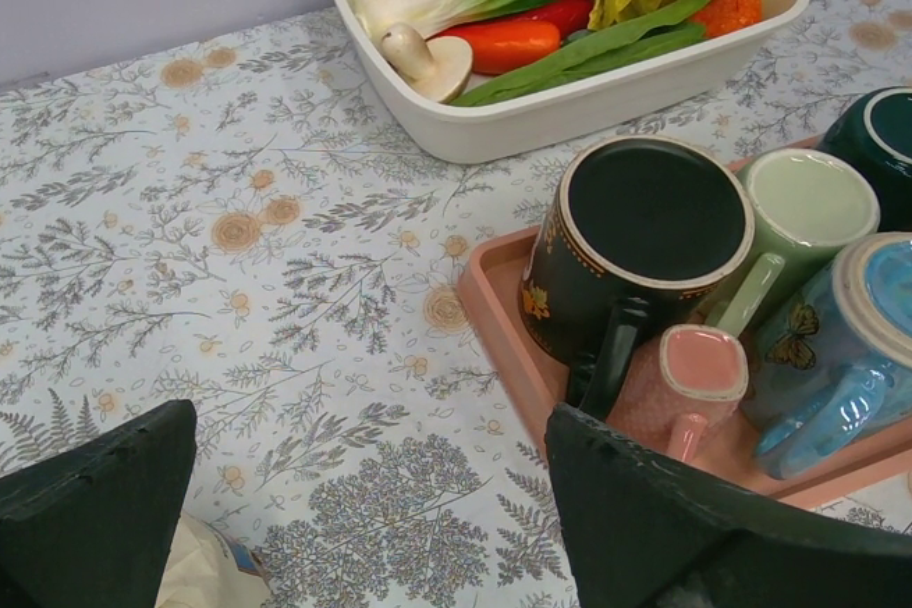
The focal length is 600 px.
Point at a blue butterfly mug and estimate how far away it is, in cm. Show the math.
Location: (857, 348)
Opposite edges: (819, 274), (894, 420)
Span in the image = √((894 - 819)² + (420 - 274)²) = 164 px
True span ≈ 8.2 cm
Depth = focal length × true span / span in the image = 600 × 8.2 / 164 = 30.0 cm
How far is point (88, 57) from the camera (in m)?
0.572
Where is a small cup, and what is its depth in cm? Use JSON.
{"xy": [894, 135], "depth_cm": 36.3}
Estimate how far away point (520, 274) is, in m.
0.432
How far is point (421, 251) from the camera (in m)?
0.463
